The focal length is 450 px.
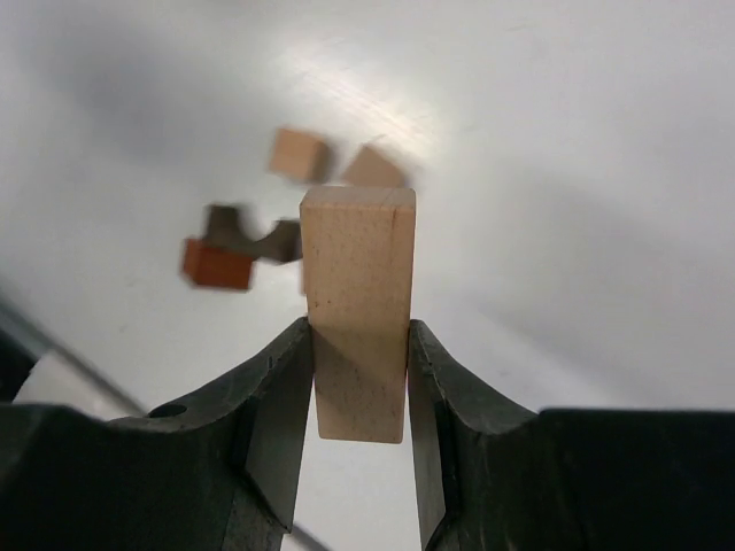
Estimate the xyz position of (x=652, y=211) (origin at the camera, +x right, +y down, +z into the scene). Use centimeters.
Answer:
(17.3, -3.8, 28.0)

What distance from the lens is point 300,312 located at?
1.082ft

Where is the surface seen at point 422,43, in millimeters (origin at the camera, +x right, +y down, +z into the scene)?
(29, -150, 292)

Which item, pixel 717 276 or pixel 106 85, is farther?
pixel 106 85

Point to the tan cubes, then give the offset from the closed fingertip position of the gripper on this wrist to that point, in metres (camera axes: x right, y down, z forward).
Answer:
(301, 153), offset (-0.042, -0.094, 0.136)

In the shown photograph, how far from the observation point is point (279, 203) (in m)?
0.32

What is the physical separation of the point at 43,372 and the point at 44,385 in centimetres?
1.1

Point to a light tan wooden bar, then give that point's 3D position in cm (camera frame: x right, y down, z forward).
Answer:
(358, 247), at (-0.5, -0.7, 12.2)

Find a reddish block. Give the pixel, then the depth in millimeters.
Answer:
(216, 263), 314 millimeters

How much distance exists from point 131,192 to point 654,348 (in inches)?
15.21

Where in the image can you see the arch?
(225, 226)

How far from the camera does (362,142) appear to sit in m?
0.31

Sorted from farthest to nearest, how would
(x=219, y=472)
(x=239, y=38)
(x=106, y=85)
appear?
(x=106, y=85)
(x=239, y=38)
(x=219, y=472)

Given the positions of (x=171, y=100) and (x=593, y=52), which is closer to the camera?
(x=593, y=52)

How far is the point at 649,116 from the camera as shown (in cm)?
27.4

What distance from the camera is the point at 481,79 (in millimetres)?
288

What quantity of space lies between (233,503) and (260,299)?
0.898 ft

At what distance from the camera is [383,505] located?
1.104 ft

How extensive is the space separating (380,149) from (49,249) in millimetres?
280

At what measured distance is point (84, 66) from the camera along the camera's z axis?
0.34 m

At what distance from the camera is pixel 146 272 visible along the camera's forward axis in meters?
0.35
